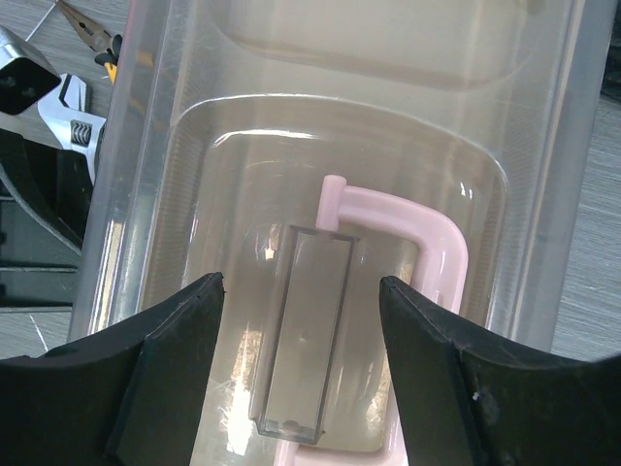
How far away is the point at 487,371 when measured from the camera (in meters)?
0.062

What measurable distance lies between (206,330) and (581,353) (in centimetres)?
36.8

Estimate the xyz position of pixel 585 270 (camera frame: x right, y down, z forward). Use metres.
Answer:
(0.257, 0.030, 0.346)

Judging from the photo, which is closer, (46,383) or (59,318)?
(46,383)

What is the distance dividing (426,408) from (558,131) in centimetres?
19.3

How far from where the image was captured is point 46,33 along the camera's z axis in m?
0.361

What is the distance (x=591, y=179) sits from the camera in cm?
34.5

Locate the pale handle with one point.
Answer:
[437,244]

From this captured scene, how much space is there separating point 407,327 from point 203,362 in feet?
0.217

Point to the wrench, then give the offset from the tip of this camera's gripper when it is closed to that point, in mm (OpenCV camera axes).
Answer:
[73, 102], offset (-211, -142, 197)

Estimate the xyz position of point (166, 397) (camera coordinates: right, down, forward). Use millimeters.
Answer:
(-34, 39, 92)

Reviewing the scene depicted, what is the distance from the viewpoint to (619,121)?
13.56 inches

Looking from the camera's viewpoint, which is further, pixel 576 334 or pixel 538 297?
pixel 576 334

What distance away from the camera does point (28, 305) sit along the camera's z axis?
211mm

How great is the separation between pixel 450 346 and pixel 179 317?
67mm

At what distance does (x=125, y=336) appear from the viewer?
3.34 inches

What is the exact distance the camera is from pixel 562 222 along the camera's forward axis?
208 millimetres

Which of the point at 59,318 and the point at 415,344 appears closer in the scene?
the point at 415,344

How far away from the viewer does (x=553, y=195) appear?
20.9 cm
